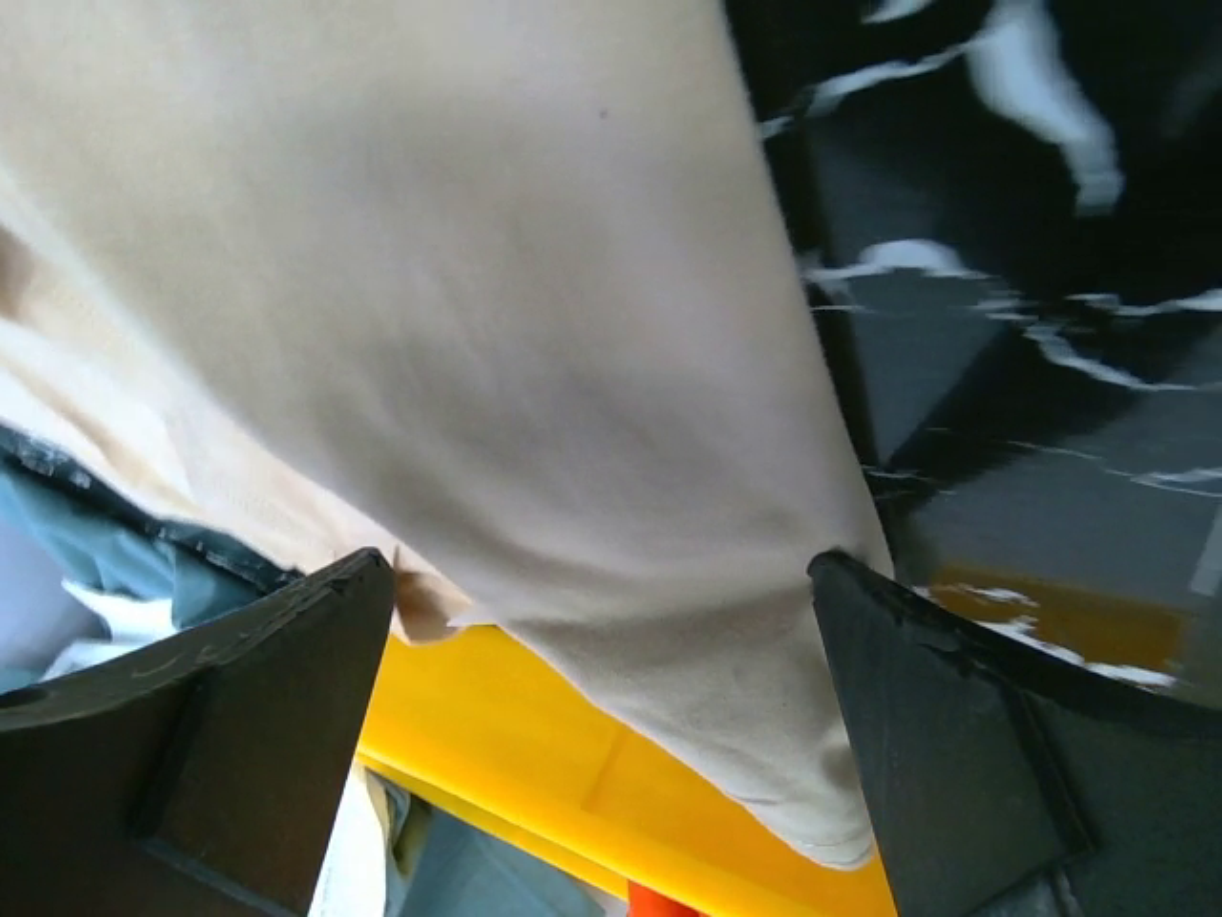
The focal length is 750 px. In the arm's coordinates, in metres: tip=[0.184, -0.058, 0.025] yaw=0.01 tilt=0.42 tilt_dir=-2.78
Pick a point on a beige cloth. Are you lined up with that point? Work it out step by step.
Beige cloth: pixel (461, 247)
Going straight down, the gripper lands at: (604, 562)
Gap right in the picture ≈ -0.025 m
Gap up in the picture ≈ 0.064 m
Picture right, in the arm's axes = (cos(yaw), sin(yaw)) = (cos(0.01), sin(0.01)) = (1.000, 0.010)
Picture up, in the arm's axes = (-sin(yaw), cos(yaw)) = (-0.010, 1.000)
Move = gap right × picture right + gap up × picture up = -0.025 × (1.000, 0.010) + 0.064 × (-0.010, 1.000) = (-0.026, 0.064) m
Target = tip + move = (0.184, -0.058) + (-0.026, 0.064) = (0.158, 0.006) m
Distance to move = √((-0.026)² + 0.064²) = 0.069 m
Lined up (within 0.02 m)? 0.069 ≥ 0.02, so no
